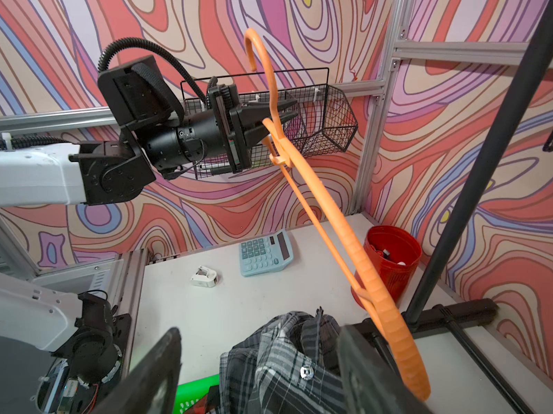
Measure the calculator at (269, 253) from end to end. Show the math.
Physical span ≈ 14.5 cm
Opposite edges: (239, 262), (291, 247)
Apparent span = √((291 - 239)² + (262 - 247)²) = 54 px
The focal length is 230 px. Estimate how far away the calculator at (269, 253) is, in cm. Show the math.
Depth = focal length · physical span / apparent span = 230 · 14.5 / 54 = 61.8 cm
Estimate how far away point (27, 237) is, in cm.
59.2
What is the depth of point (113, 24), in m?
0.444
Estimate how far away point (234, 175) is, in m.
0.674
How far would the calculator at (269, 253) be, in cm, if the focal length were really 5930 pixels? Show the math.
Depth = focal length · physical span / apparent span = 5930 · 14.5 / 54 = 1592.3 cm
